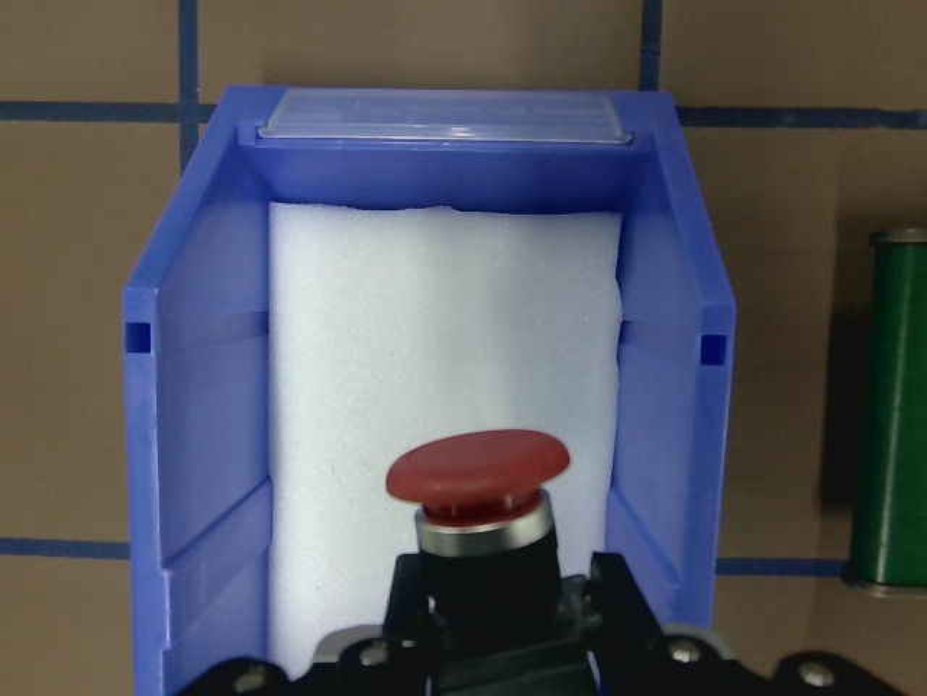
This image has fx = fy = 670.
- real length of the red button: 3.7 centimetres
- the red button camera depth: 12.4 centimetres
